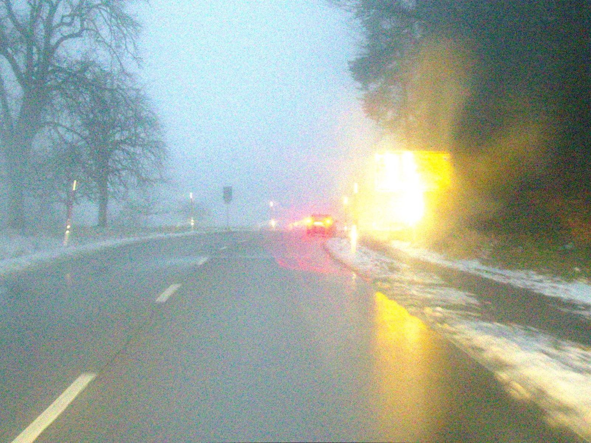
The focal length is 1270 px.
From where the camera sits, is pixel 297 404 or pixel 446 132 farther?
pixel 446 132

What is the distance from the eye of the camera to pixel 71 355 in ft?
41.2

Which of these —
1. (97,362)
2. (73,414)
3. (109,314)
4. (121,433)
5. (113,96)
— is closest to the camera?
(121,433)

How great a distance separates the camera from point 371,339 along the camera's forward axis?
180ft

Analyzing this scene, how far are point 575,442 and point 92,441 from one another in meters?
3.13

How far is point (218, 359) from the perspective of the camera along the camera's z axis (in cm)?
1224

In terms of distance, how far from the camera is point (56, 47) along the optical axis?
2205 inches

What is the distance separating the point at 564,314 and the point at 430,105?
117 feet

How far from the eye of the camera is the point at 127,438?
824cm

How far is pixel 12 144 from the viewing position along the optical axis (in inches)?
1908

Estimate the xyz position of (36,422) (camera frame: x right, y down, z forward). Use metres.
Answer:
(-1.79, 1.38, 8.75)

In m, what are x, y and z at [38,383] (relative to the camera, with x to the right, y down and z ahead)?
(-2.17, 1.36, 10.71)

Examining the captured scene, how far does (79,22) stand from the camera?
56.6 metres

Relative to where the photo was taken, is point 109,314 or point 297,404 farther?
point 109,314

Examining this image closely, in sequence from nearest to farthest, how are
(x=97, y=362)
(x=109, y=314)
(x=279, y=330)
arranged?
(x=97, y=362) < (x=279, y=330) < (x=109, y=314)

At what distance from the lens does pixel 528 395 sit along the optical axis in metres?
10.0

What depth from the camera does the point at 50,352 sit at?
1272 cm

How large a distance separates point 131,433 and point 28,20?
4822cm

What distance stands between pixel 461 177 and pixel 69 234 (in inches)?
837

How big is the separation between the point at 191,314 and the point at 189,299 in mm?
2727

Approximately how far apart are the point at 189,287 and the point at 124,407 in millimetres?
13043

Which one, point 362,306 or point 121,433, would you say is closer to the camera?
point 121,433

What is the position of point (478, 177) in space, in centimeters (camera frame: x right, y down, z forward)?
(785, -188, 5437)
